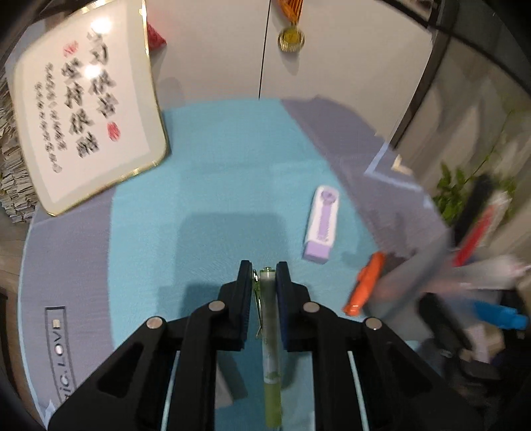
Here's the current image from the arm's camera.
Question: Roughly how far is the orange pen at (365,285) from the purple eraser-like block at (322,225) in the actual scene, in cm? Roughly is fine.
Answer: 6

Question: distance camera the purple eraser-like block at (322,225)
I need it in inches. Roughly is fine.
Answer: 7

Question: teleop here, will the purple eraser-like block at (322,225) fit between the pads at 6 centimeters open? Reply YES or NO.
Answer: YES.

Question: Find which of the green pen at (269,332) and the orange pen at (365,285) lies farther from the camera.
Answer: orange pen

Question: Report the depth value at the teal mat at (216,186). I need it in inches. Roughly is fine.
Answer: 8

